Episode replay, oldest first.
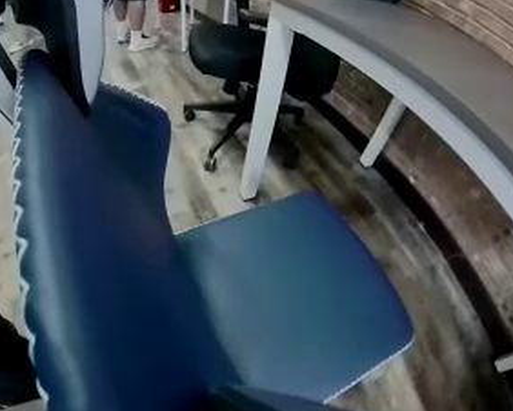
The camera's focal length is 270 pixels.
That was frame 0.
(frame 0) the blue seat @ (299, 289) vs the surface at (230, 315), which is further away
The farther one is the blue seat @ (299, 289).
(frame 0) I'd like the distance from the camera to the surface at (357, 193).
Estimated at 131.0 cm.
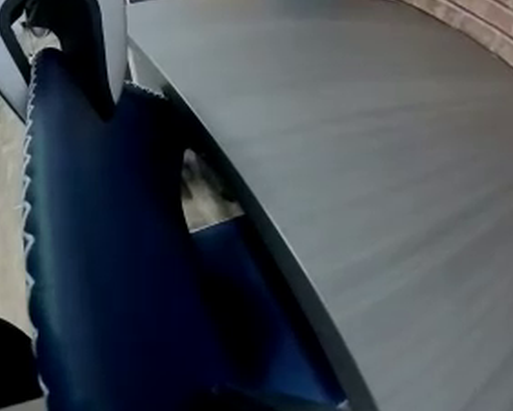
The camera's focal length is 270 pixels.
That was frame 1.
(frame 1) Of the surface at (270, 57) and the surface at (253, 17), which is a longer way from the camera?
It's the surface at (253, 17).
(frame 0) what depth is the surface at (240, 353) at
Looks like 35.8 cm.
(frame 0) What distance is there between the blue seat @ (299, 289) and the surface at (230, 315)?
Estimated: 13.2 cm.
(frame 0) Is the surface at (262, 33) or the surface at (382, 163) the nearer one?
The surface at (262, 33) sits closer.
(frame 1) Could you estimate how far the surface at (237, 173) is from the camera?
Maybe 16.5 cm.
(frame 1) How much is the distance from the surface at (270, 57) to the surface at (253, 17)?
Straight line: 15.4 cm.
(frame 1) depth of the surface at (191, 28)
It's about 32.9 cm away.
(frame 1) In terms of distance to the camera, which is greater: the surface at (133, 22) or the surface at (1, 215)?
I'd go with the surface at (1, 215).
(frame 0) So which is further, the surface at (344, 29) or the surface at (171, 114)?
The surface at (171, 114) is farther.
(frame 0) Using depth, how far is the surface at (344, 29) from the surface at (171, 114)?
Around 116.7 cm, point to point.
